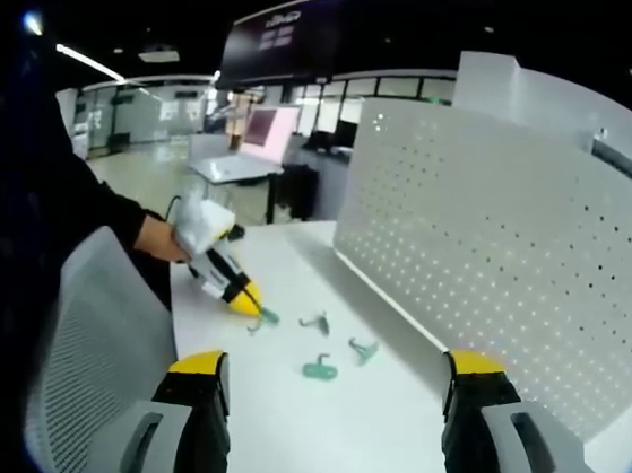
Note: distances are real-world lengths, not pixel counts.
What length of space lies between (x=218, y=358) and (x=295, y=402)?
0.655 ft

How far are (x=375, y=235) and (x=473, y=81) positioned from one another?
2.815 m

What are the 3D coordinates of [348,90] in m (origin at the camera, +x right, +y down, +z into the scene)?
(0.649, -3.178, 4.485)

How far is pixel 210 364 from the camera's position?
0.089 m

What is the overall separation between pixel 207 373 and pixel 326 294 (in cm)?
36.8

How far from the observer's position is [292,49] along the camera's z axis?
57.4cm

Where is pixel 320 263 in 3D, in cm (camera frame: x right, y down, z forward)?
(1.0, 6.0, 52.9)

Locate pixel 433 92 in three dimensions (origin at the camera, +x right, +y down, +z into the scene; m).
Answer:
(1.779, -2.295, 2.918)

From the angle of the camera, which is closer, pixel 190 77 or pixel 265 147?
pixel 265 147

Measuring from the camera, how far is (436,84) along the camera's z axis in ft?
9.278

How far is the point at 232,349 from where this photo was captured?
0.292 meters

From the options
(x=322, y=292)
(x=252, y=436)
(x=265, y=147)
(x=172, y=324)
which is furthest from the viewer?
(x=265, y=147)

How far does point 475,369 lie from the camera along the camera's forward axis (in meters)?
0.070

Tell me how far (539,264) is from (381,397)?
269mm

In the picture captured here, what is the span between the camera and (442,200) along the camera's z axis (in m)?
0.324

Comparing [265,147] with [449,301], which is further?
[265,147]

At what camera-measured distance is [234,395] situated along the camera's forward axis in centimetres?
22.8

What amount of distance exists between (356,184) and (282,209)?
246.8 centimetres

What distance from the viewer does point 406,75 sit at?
315.7cm

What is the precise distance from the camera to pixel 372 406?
9.41 inches

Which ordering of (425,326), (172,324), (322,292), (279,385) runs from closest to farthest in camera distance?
(279,385) → (172,324) → (425,326) → (322,292)

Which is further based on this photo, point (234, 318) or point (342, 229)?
point (342, 229)
